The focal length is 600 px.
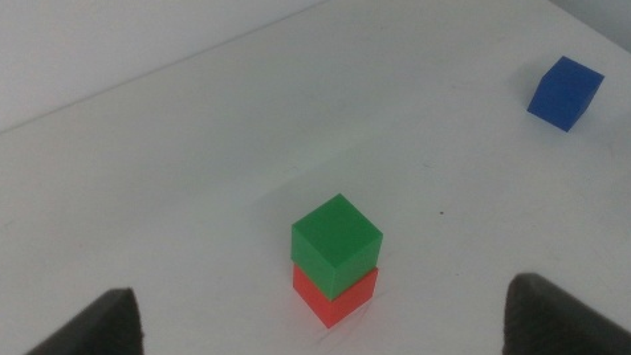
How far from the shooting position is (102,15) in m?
0.615

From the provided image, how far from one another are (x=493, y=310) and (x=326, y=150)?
0.814ft

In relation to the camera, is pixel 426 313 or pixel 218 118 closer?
pixel 426 313

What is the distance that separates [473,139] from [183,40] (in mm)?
354

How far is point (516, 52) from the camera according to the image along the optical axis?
78.2cm

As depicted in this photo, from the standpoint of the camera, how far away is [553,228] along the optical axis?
23.17 inches

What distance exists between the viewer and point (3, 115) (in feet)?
2.046

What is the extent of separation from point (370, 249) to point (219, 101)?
1.069 feet

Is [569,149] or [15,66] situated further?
[569,149]

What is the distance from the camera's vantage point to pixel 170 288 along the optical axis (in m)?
0.537

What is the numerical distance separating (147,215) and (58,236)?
83mm

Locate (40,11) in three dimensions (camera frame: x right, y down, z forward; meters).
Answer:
(-0.262, -0.159, 0.571)

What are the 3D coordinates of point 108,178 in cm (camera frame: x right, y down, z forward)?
(-21.4, 0.1, 62.0)

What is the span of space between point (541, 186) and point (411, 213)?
14.0 centimetres

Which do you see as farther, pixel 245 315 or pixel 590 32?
pixel 590 32

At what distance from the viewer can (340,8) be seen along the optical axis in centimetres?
83.1

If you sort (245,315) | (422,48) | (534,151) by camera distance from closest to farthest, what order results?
(245,315) → (534,151) → (422,48)

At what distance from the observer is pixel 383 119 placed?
70.2 centimetres

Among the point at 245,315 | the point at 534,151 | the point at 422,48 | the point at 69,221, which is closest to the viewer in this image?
the point at 245,315

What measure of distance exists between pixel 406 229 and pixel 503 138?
173 millimetres

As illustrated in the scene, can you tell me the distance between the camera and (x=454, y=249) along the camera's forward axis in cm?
57.9

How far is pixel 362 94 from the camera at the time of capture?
728 millimetres

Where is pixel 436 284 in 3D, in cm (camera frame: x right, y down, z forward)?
(11.0, 9.7, 55.0)
